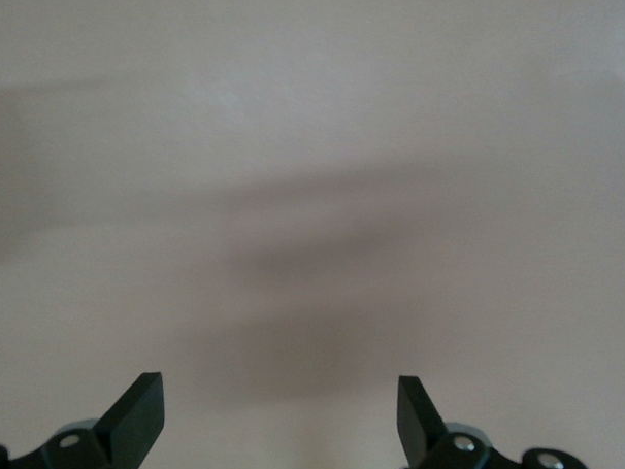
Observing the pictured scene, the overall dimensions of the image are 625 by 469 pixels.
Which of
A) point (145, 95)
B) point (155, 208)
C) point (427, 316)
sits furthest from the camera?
point (427, 316)

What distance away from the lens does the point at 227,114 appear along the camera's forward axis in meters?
0.50

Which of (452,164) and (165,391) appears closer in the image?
(452,164)

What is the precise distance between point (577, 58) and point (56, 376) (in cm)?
82.6

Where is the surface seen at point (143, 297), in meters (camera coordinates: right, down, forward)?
(-0.233, 0.087, 0.546)

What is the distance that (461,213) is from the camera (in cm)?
54.1

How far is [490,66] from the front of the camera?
499mm

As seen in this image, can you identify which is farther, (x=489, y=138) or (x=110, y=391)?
(x=110, y=391)

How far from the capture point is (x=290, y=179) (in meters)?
0.52

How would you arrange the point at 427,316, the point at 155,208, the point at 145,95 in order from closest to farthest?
the point at 145,95, the point at 155,208, the point at 427,316

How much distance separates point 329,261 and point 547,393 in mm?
406

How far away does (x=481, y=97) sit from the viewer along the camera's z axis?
507mm

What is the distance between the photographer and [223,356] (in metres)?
0.57

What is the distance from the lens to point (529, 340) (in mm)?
590

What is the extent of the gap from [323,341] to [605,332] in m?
0.42

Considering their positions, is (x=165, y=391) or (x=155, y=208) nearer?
(x=155, y=208)

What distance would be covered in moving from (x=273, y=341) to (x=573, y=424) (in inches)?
19.61

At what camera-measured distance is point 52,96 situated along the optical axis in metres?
0.48

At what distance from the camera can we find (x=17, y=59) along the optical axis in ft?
1.54

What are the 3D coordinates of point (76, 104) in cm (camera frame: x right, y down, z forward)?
(-28.9, -15.9, 48.5)

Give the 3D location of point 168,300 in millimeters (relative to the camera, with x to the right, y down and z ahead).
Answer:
(-199, 91, 549)

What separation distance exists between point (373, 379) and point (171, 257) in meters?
0.34

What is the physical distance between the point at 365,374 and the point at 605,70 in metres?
0.52
